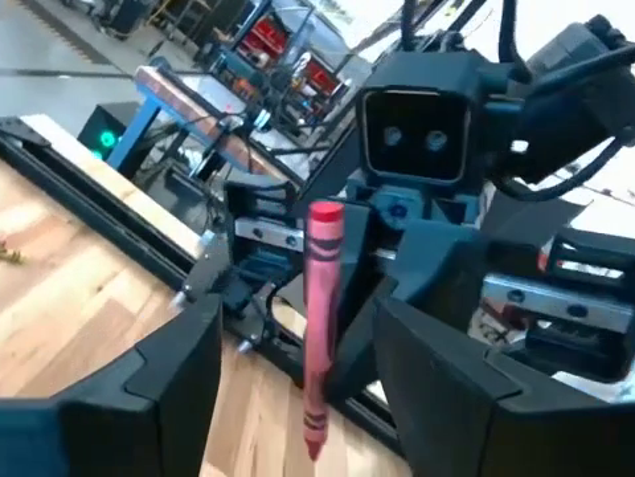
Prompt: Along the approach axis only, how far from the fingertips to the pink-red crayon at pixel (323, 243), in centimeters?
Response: 1.0 centimeters

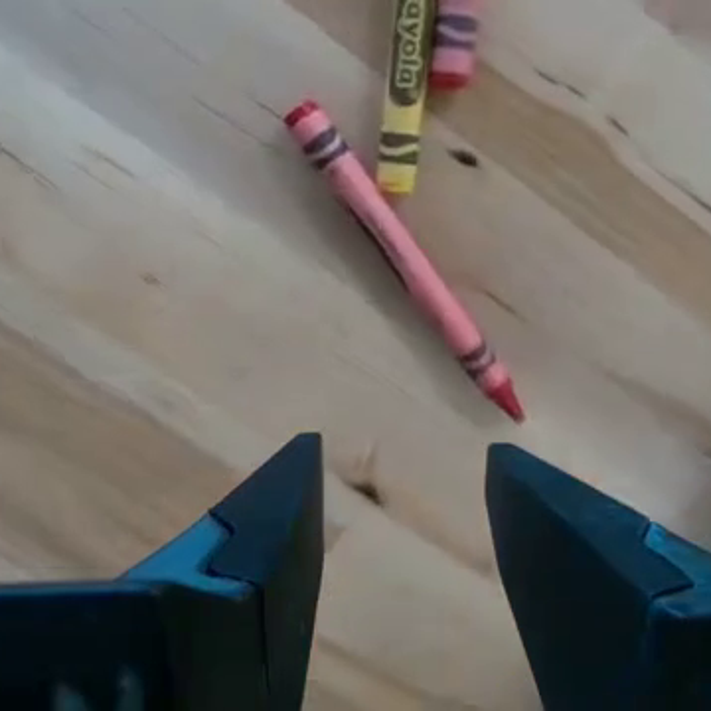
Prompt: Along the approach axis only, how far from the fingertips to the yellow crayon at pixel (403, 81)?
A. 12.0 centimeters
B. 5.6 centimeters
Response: B.

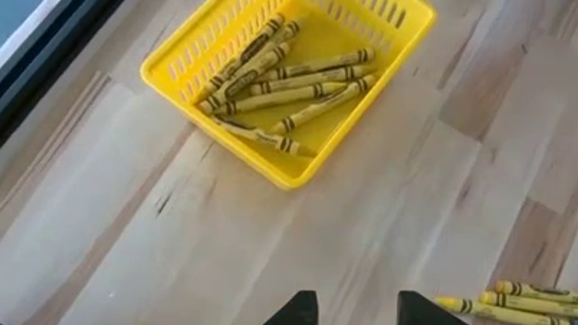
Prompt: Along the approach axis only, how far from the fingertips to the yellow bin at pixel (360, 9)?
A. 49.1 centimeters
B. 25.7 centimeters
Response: B.

